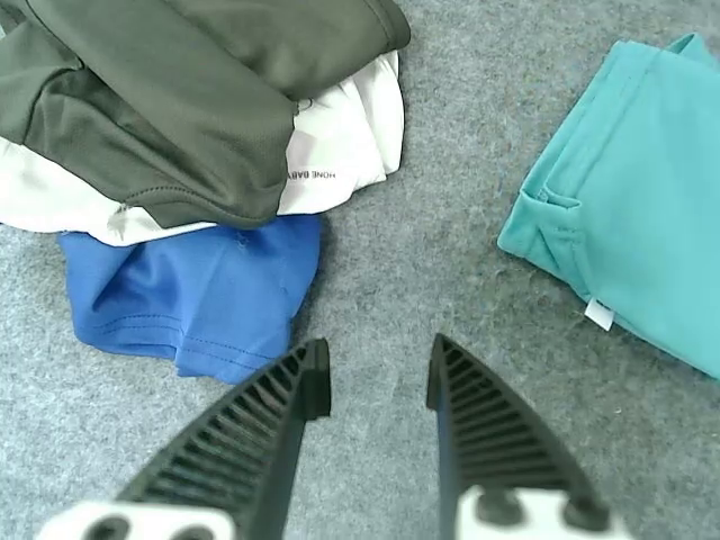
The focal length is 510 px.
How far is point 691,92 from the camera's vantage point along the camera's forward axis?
0.887 feet

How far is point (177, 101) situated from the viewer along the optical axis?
225mm

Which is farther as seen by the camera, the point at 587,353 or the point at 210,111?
the point at 587,353

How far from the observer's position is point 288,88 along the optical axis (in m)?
0.26

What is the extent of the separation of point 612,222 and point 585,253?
0.073 ft

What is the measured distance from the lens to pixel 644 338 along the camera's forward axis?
0.27 metres

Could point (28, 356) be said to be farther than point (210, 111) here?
Yes

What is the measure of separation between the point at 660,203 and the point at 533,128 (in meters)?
0.08

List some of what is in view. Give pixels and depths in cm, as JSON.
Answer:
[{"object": "white shirt", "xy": [343, 135], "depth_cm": 27.2}, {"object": "dark olive shirt", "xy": [192, 91], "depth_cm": 22.9}, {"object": "blue shirt", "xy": [192, 287], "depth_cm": 25.3}]

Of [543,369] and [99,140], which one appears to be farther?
[543,369]

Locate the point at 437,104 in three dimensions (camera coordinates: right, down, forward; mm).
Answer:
(47, -101, 305)

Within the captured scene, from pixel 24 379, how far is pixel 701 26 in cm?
44.9

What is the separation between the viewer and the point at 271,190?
0.24m

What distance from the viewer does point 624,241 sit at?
26.5 cm

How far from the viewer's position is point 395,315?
0.28m

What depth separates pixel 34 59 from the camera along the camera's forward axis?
24.3cm

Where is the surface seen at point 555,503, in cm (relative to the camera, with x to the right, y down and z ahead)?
(3.0, 3.5, 7.6)

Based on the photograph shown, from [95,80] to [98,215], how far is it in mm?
65
